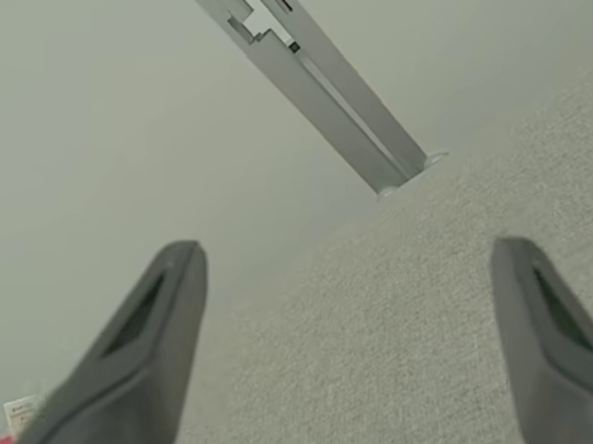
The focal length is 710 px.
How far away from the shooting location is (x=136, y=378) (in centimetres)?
8.5

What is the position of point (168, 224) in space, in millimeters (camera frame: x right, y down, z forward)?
(-156, 3, 886)

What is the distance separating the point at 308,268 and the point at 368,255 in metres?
0.070

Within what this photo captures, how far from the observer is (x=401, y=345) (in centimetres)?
35.0

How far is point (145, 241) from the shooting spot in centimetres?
90.7

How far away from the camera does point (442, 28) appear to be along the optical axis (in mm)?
720

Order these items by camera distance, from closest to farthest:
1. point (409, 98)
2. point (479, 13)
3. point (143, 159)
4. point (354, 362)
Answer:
1. point (354, 362)
2. point (479, 13)
3. point (409, 98)
4. point (143, 159)

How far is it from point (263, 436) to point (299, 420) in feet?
0.088

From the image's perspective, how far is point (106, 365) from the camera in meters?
0.086

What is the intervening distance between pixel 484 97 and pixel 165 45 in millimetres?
345

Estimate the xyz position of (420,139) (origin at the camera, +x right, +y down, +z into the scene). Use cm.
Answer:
(13.9, -9.2, 79.0)

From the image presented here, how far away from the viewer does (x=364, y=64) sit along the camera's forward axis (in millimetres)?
753

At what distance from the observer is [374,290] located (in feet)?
1.341

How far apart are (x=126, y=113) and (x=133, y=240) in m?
0.172

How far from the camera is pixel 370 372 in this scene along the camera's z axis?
13.86 inches

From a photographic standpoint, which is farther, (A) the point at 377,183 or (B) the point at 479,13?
(A) the point at 377,183

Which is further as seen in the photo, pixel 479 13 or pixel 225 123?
pixel 225 123

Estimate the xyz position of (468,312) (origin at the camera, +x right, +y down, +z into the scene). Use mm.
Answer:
(80, 42, 331)

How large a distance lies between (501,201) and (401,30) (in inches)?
15.53

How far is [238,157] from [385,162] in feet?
0.557

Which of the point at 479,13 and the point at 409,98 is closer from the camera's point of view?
the point at 479,13

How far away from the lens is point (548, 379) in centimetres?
8.6

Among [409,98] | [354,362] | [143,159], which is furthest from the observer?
[143,159]
